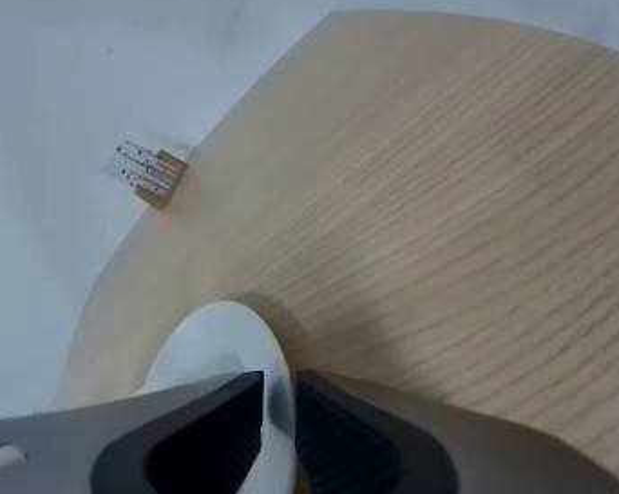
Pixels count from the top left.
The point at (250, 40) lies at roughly 367 millimeters from the camera.
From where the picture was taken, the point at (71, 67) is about 318 millimeters away.
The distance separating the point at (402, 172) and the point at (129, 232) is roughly 638 millimeters.
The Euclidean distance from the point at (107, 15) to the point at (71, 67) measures 115 millimeters.
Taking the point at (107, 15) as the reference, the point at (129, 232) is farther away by 282 millimeters.
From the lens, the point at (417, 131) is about 136 millimeters away.
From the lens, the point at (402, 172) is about 132 millimeters away.
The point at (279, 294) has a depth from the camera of 152 millimeters.
